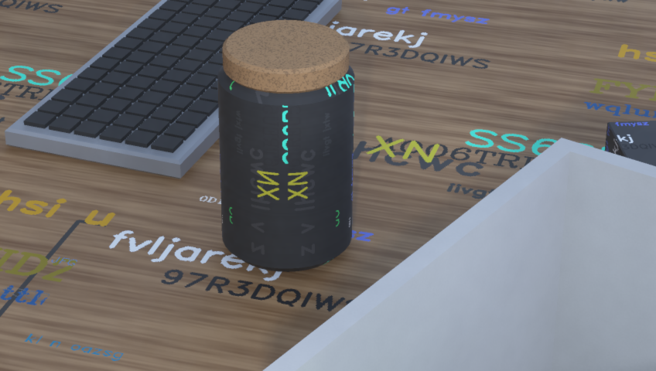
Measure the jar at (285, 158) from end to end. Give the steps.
Actual span ≈ 14.8 cm
Edges: (285, 20), (285, 271)
Span in the image = 271 - 20 = 251 px
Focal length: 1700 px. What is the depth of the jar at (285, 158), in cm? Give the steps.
Depth = focal length × actual span / span in the image = 1700 × 14.8 / 251 = 100.2 cm
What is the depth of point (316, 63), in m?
0.953
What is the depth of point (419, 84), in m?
1.238
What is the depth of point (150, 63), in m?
1.227
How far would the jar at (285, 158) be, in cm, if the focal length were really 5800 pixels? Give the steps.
Depth = focal length × actual span / span in the image = 5800 × 14.8 / 251 = 342.0 cm
